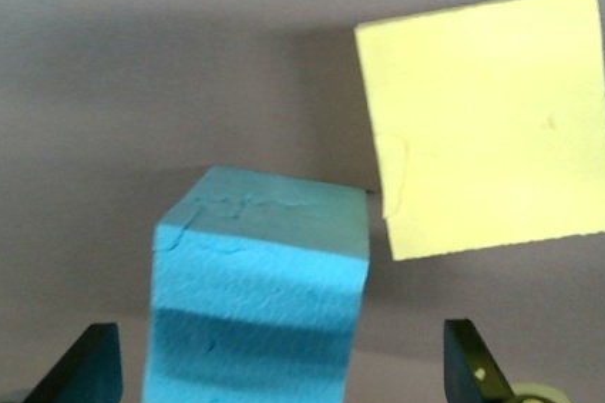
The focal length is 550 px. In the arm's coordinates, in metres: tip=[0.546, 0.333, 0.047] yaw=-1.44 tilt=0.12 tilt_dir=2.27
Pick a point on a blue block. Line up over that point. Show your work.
Blue block: at (259, 304)
Going straight down, the gripper lands at: (283, 328)
Offset right in the picture ≈ -0.004 m
Offset up in the picture ≈ 0.013 m
Picture right, in the arm's axes = (cos(yaw), sin(yaw)) = (cos(-1.44), sin(-1.44)) = (0.130, -0.991)
Picture up, in the arm's axes = (-sin(yaw), cos(yaw)) = (0.991, 0.130)
Move = offset right · picture right + offset up · picture up = -0.004 · (0.130, -0.991) + 0.013 · (0.991, 0.130) = (0.012, 0.006) m
Target = tip + move = (0.546, 0.333) + (0.012, 0.006) = (0.558, 0.339) m
Length of the move = √(0.012² + 0.006²) = 0.013 m
Lined up before the move (within 0.02 m)? 0.013 < 0.02, so yes
